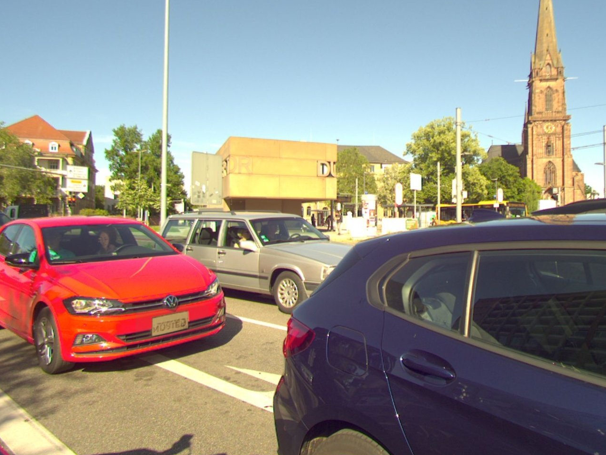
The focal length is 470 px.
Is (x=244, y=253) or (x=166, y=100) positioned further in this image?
(x=166, y=100)

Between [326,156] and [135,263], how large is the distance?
3595 centimetres

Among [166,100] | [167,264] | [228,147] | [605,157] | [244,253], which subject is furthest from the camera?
[228,147]

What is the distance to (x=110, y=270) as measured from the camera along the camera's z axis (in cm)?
489

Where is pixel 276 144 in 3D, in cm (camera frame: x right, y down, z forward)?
(-207, -669, 3919)

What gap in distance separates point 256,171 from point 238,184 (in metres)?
1.83

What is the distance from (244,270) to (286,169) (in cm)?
3240

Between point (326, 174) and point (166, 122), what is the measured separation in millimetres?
24607

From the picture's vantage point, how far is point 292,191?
130 ft

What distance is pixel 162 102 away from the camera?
16.7 metres

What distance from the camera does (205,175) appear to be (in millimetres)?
14976

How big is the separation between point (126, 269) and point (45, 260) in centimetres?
90

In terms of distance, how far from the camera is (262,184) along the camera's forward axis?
128ft

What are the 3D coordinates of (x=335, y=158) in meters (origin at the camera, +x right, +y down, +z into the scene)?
(2.89, -5.85, 40.65)

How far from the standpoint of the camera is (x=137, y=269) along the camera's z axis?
5047mm

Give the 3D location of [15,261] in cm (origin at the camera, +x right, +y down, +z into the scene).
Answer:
(-291, 32, 520)

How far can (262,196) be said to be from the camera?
38932 millimetres

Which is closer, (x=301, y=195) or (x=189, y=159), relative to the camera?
(x=189, y=159)

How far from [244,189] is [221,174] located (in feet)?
74.8

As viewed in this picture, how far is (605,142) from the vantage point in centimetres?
2785

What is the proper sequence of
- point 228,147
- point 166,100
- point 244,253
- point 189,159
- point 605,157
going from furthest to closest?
point 228,147, point 605,157, point 166,100, point 189,159, point 244,253

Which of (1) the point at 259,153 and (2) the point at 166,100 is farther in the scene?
(1) the point at 259,153

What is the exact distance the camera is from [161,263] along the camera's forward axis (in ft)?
17.5
